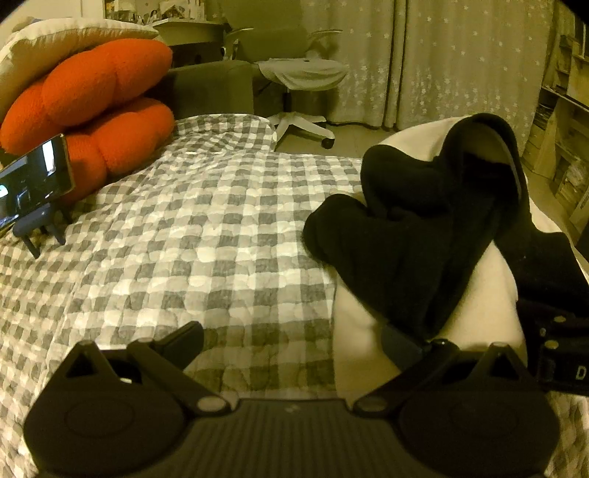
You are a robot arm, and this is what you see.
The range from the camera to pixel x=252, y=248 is 23.1 cm.
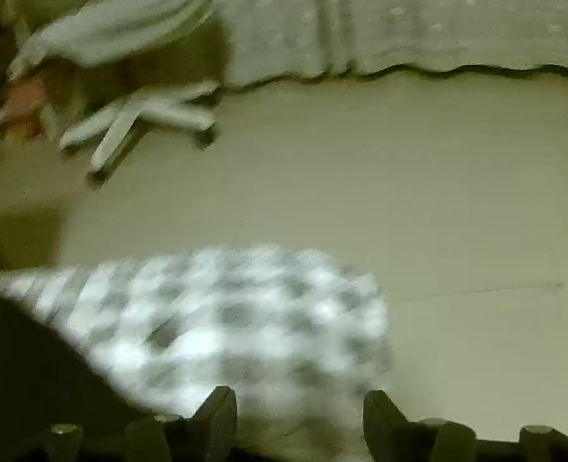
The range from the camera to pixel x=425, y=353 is 68.7 cm.
